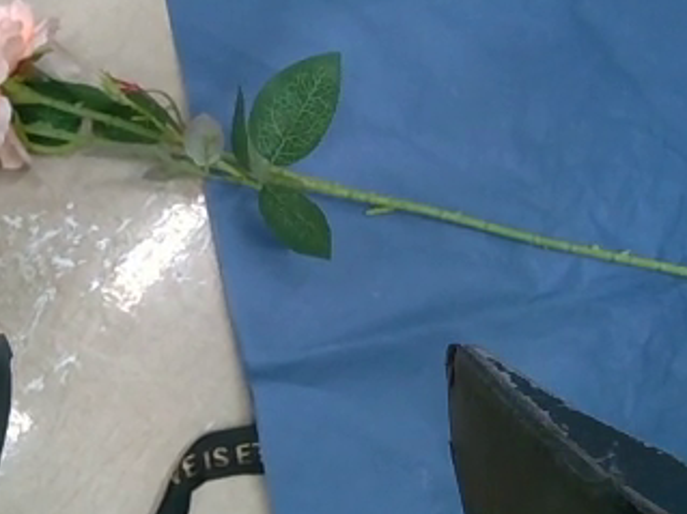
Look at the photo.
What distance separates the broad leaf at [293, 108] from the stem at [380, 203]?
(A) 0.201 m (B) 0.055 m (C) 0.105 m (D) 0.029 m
C
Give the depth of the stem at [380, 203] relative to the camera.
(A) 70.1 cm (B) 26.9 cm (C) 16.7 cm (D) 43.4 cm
D
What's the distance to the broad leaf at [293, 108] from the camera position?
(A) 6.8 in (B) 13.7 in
B
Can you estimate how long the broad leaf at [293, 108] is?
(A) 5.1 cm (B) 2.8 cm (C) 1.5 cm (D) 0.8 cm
A
